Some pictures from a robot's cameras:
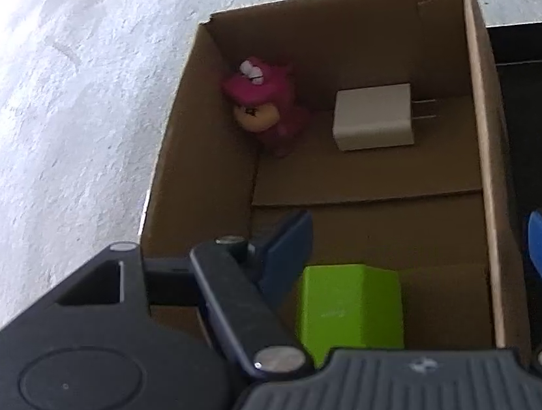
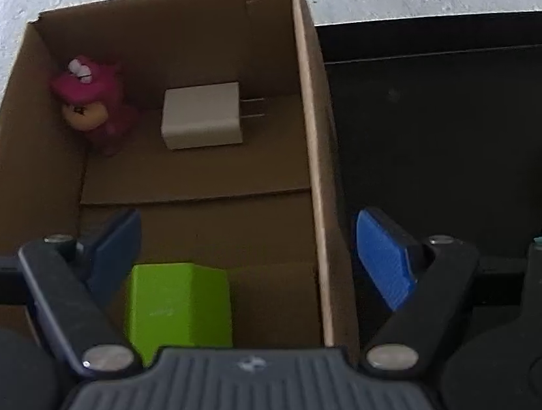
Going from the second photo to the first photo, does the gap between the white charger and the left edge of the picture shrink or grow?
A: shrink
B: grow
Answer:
B: grow
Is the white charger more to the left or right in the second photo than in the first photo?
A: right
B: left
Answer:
B: left
